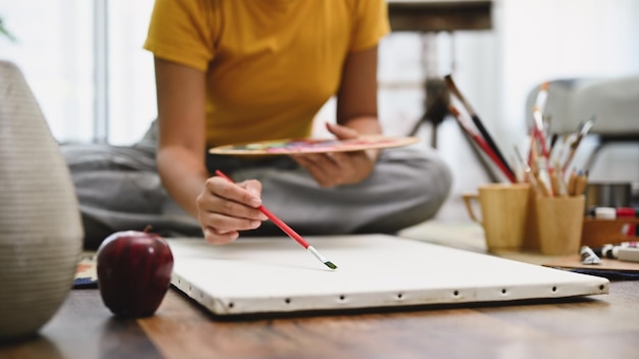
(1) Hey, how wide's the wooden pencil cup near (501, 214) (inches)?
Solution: 3 in
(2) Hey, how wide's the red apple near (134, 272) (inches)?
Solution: 3 in
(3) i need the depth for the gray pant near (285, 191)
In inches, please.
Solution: 73 in
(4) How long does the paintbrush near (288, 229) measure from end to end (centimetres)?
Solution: 17 cm
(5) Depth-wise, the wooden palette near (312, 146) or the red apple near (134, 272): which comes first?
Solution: The red apple
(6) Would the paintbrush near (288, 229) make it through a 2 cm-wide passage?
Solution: Yes
